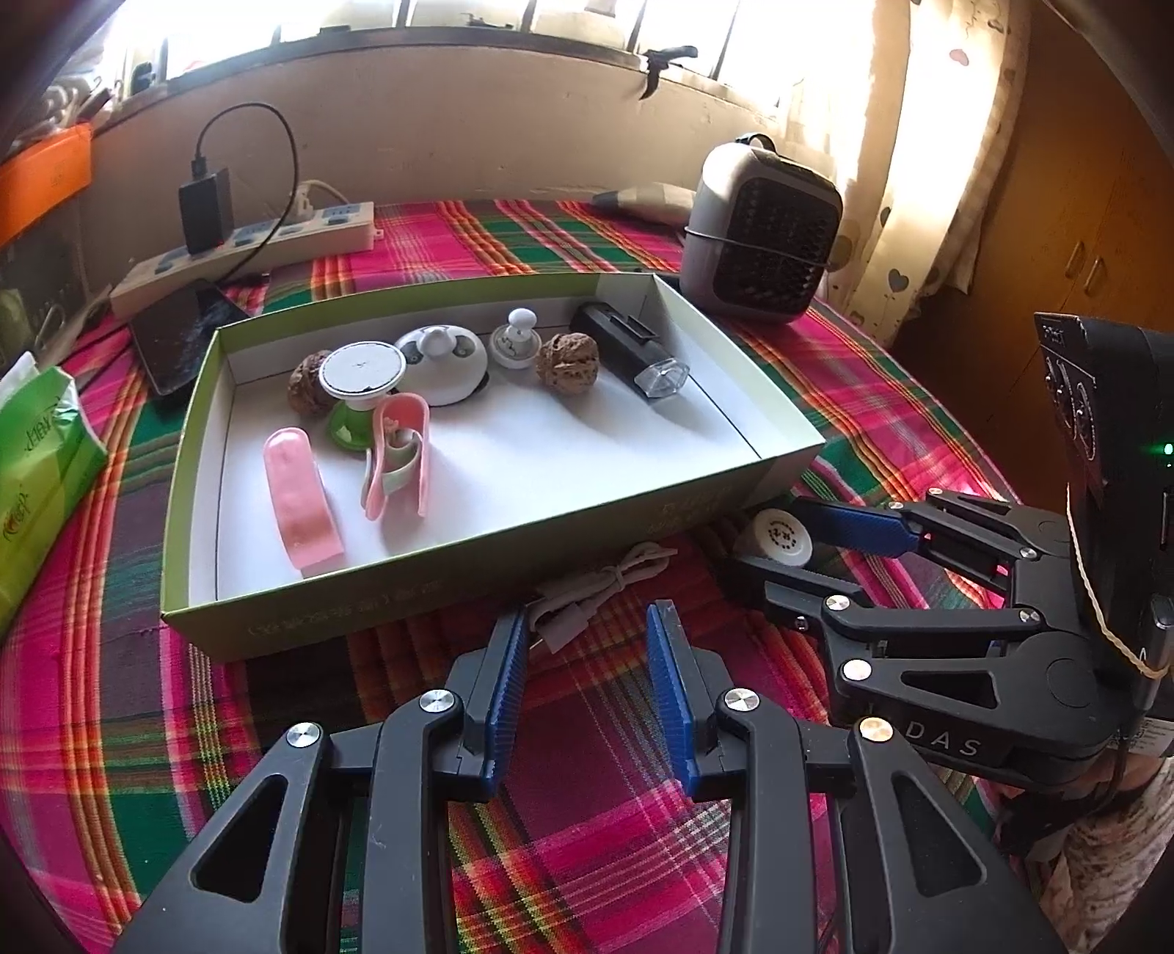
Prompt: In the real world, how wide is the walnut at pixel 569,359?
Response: 0.028 m

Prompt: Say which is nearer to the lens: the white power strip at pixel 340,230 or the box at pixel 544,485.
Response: the box

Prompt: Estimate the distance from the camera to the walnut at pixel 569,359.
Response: 0.189 m

